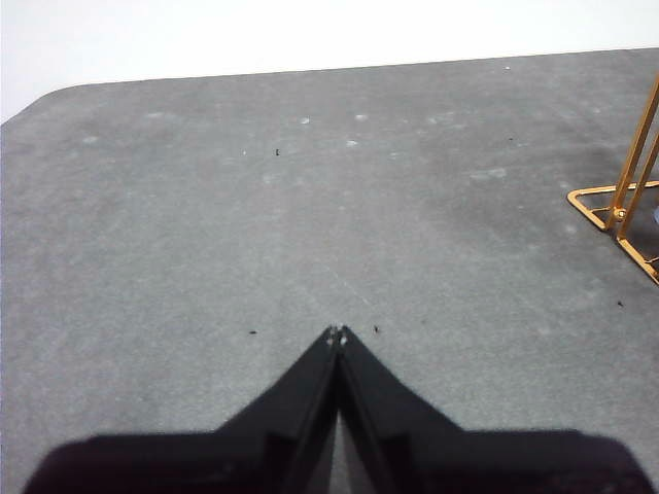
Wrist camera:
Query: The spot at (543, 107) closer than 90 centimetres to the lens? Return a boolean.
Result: True
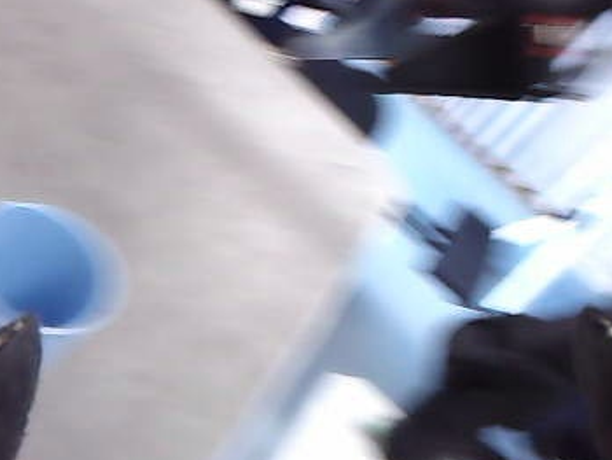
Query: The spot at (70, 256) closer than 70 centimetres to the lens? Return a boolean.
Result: True
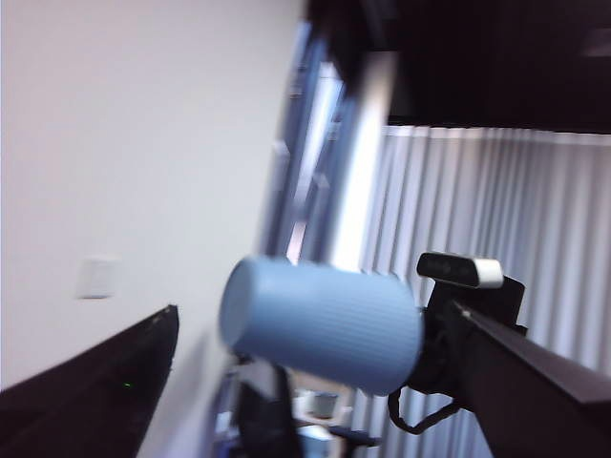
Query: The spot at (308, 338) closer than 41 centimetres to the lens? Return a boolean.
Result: True
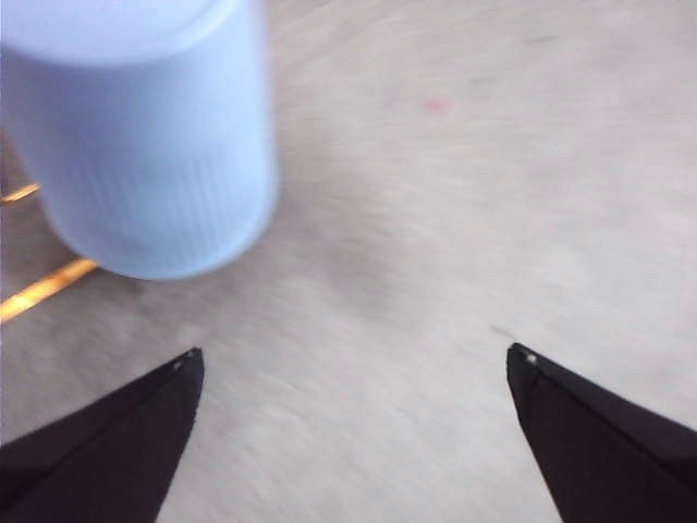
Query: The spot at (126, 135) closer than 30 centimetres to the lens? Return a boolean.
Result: True
